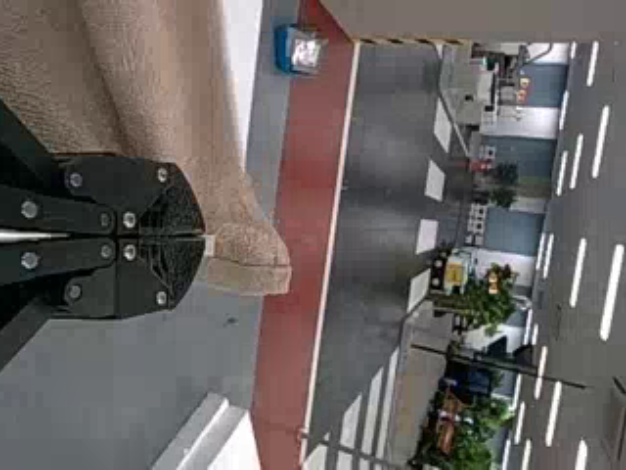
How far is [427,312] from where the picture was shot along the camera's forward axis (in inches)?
327.59

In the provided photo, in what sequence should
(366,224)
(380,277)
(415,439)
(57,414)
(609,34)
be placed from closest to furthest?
1. (57,414)
2. (609,34)
3. (366,224)
4. (380,277)
5. (415,439)

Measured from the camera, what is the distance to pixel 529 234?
1382.9 centimetres

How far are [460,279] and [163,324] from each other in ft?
25.22

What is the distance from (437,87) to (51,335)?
6.06 metres

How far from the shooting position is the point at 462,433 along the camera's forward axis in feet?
36.40

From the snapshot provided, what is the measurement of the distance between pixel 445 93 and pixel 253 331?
222.59 inches

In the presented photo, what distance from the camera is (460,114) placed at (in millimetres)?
8064

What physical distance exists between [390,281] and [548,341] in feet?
21.02

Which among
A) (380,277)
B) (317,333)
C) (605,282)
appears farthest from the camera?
(605,282)

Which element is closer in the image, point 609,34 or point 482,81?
point 609,34

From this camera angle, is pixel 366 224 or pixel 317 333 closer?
pixel 317 333

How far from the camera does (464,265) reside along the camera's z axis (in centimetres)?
839.3

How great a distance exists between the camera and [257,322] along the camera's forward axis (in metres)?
2.27

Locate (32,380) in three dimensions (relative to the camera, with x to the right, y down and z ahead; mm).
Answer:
(-753, 393, 1199)

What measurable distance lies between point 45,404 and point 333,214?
2.23 m

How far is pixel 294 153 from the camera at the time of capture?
248.1cm

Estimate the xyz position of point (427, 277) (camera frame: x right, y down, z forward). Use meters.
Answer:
(2.234, 0.819, 8.121)

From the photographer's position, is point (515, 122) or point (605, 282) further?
point (515, 122)

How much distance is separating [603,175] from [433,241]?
314.9 cm

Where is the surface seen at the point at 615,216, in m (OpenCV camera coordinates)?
(4.382, -0.269, 5.786)

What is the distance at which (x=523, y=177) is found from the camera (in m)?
13.66

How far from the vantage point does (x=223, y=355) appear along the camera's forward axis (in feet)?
6.67
